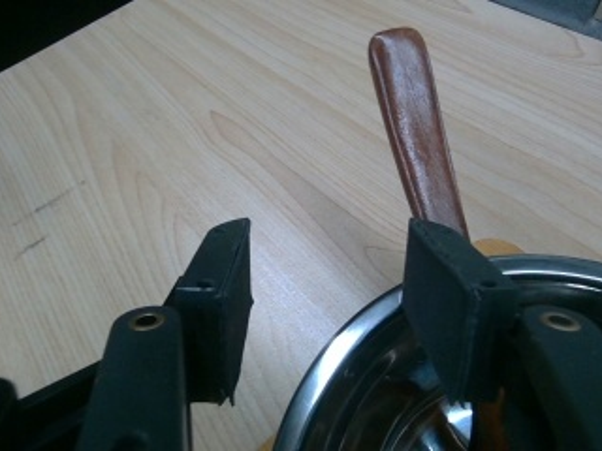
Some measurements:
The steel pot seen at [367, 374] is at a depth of 0.111 meters.
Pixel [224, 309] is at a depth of 0.073 meters.
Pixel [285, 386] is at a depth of 0.150 meters.
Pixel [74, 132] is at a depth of 0.243 meters.
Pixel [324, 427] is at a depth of 0.101 meters.
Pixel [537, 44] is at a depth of 0.235 meters.
